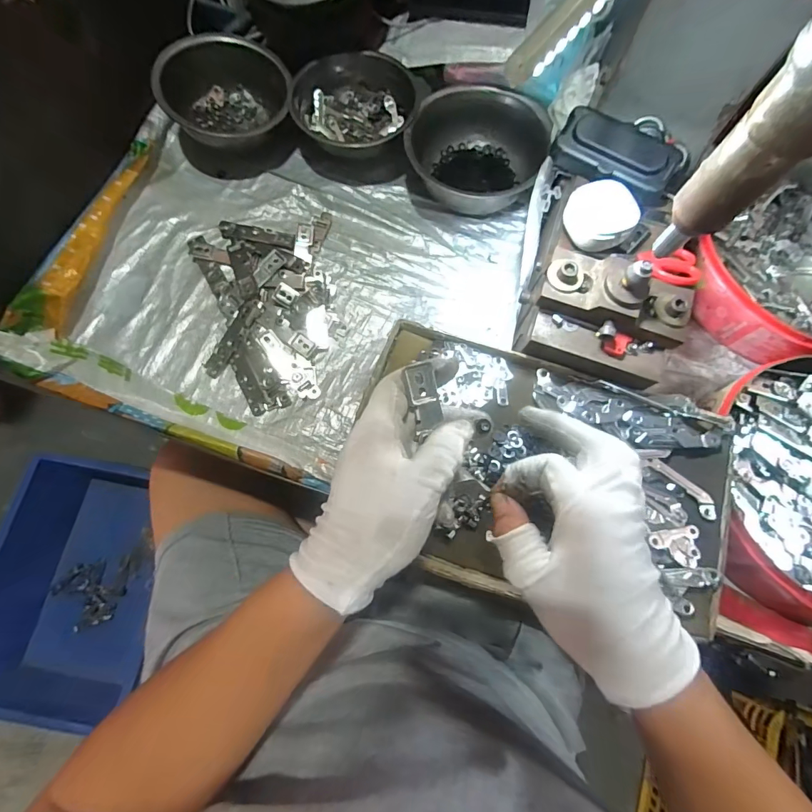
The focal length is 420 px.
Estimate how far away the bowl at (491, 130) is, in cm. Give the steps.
Endpoints: (403, 141), (551, 141)
True size ≈ 17.3 cm
Apparent size = 551 − 403 = 148 px
Distance from the camera = focal length × true size ÷ apparent size = 420 × 17.3 ÷ 148 = 49.1 cm
